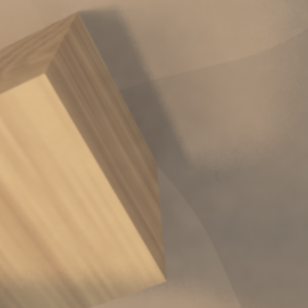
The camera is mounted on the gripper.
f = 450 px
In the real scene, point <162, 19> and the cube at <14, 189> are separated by 5.5 centimetres, point to point.
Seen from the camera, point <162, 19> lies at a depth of 10.6 centimetres.
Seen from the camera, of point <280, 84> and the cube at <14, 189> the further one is point <280, 84>.
